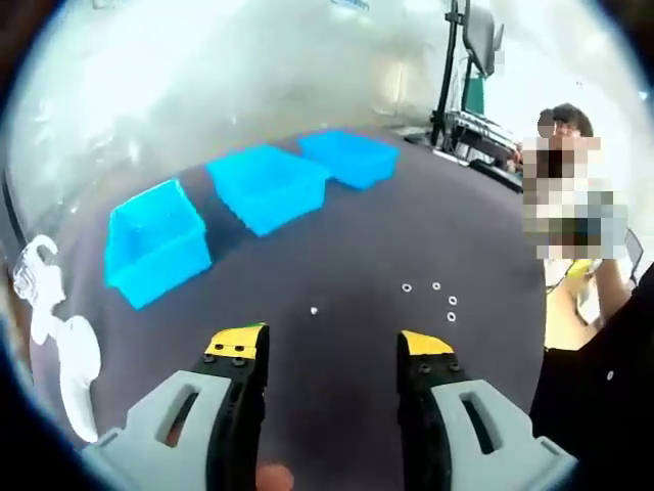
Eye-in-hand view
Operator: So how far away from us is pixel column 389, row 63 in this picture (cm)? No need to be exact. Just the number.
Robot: 70
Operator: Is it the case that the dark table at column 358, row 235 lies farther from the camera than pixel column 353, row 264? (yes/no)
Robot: yes
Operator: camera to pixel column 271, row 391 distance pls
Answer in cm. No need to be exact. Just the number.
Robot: 12
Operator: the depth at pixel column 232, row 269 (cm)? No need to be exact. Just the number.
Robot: 20
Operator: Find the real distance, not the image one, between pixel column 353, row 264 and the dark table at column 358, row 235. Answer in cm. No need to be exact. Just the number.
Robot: 5
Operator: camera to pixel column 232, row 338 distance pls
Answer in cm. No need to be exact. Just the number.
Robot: 9
